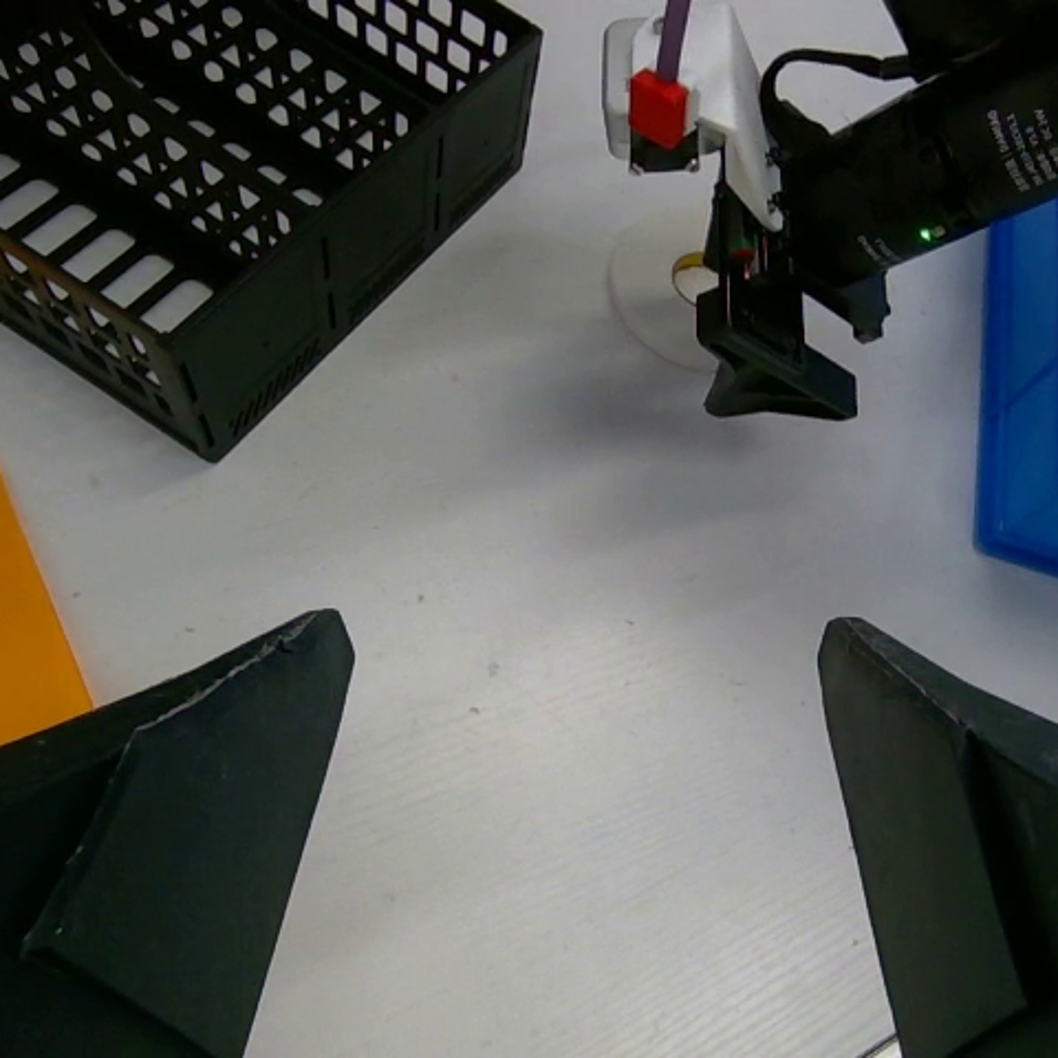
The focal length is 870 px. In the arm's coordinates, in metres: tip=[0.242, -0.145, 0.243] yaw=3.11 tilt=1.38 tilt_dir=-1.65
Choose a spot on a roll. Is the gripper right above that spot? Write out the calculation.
Roll: at (646, 276)
Where the gripper would land: (466, 837)
Offset right in the picture ~ 0.075 m
Offset up in the picture ~ 0.304 m
Picture right, in the arm's axes = (cos(yaw), sin(yaw)) = (cos(3.11), sin(3.11)) = (-1.000, 0.032)
Picture up, in the arm's axes = (-sin(yaw), cos(yaw)) = (-0.032, -1.000)
Move = offset right * picture right + offset up * picture up = 0.075 * (-1.000, 0.032) + 0.304 * (-0.032, -1.000) = (-0.085, -0.302) m
Target = tip + move = (0.242, -0.145) + (-0.085, -0.302) = (0.157, -0.447) m
Length of the move = sqrt((-0.085)**2 + (-0.302)**2) = 0.314 m
Lined up (within 0.02 m)? 0.314 >= 0.02, so no
